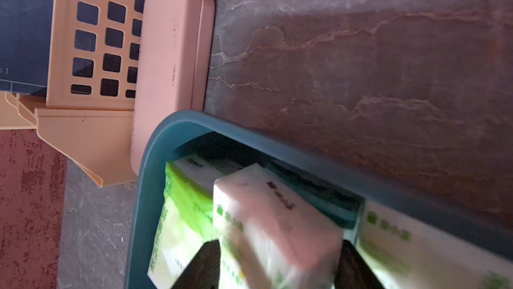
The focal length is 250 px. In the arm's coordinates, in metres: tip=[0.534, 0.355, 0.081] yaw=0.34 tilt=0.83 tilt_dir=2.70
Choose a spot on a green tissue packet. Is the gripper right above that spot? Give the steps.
Green tissue packet: at (268, 212)
Spot straight below the gripper: (273, 256)
Offset right in the picture ≈ 0.000 m
Offset up in the picture ≈ 0.016 m
Picture right, in the arm's axes = (cos(yaw), sin(yaw)) = (cos(0.34), sin(0.34)) = (0.943, 0.333)
Picture up, in the arm's axes = (-sin(yaw), cos(yaw)) = (-0.333, 0.943)
Move = offset right × picture right + offset up × picture up = 0.000 × (0.943, 0.333) + 0.016 × (-0.333, 0.943) = (-0.005, 0.015) m
Goal = tip + move = (0.534, 0.355) + (-0.005, 0.015) = (0.529, 0.370) m
Length of the move = √((-0.005)² + 0.015²) = 0.016 m
Lined up (within 0.02 m)? 0.016 < 0.02, so yes
